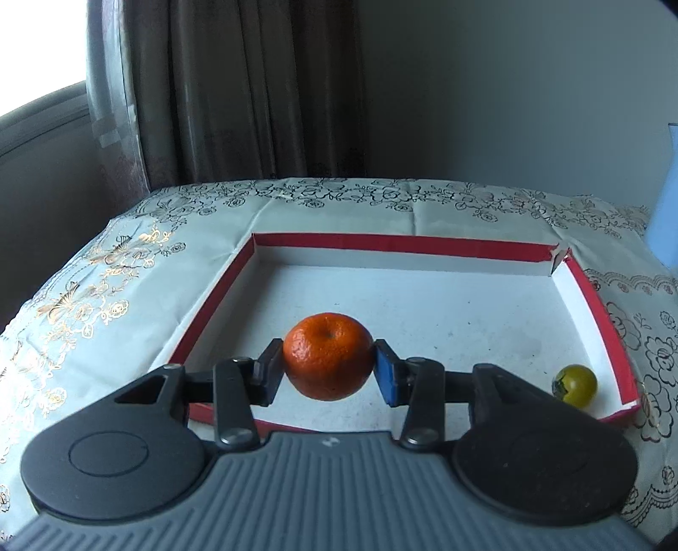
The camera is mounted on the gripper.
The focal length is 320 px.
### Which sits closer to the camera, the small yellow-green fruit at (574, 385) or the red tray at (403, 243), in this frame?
the small yellow-green fruit

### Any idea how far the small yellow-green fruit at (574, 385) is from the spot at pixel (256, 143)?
~79.2 centimeters

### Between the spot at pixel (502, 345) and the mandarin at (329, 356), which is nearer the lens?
the mandarin at (329, 356)

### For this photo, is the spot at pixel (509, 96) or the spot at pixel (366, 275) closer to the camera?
the spot at pixel (366, 275)

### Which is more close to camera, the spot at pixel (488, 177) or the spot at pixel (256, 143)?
the spot at pixel (256, 143)

